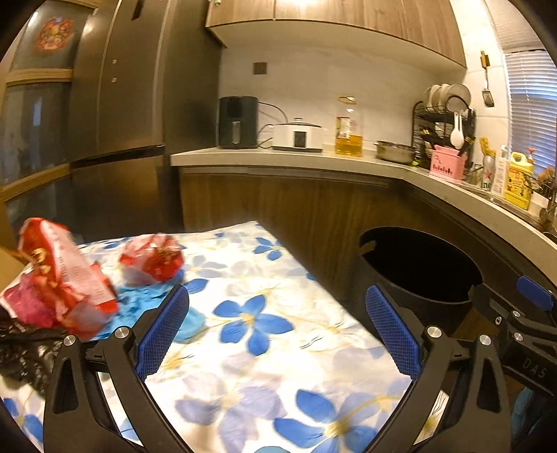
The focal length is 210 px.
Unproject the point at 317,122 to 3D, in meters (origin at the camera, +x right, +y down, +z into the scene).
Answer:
(0.250, -0.654, 1.213)

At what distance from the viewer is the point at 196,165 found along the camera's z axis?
819 mm

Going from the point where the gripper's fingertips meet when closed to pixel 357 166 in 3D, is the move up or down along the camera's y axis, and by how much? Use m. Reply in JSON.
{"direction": "up", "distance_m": 0.273}

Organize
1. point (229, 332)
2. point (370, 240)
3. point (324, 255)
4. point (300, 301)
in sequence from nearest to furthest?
point (229, 332) → point (300, 301) → point (370, 240) → point (324, 255)

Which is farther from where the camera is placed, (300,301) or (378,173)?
(378,173)

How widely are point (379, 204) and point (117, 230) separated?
4.033 ft

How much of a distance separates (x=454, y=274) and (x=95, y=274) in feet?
1.855

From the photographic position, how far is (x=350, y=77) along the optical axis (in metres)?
1.073

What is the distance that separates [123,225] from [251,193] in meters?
0.640

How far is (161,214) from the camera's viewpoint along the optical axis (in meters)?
0.801

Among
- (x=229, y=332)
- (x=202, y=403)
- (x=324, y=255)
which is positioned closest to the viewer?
(x=202, y=403)

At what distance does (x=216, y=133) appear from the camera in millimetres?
1267

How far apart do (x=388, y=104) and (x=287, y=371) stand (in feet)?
4.974

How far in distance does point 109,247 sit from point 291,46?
1457mm

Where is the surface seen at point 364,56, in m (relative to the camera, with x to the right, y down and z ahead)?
(0.577, -1.132, 0.992)

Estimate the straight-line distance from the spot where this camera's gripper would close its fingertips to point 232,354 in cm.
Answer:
13.0

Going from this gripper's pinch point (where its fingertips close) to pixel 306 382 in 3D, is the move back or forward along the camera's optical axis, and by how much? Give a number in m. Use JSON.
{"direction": "forward", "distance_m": 0.042}

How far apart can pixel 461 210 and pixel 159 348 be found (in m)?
0.647

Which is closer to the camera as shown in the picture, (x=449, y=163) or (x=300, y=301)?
(x=300, y=301)

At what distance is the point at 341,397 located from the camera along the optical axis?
153mm

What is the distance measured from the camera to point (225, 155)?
2.619 feet

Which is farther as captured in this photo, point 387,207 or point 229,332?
point 387,207

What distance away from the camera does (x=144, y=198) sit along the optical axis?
0.777 m

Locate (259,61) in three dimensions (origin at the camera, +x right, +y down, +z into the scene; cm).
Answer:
(-11.4, -107.2, 108.4)

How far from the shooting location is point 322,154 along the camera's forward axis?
0.870m

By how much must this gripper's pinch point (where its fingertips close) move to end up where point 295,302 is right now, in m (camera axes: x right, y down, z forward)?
(0.026, 0.072, 0.166)

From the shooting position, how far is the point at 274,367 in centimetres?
18.9
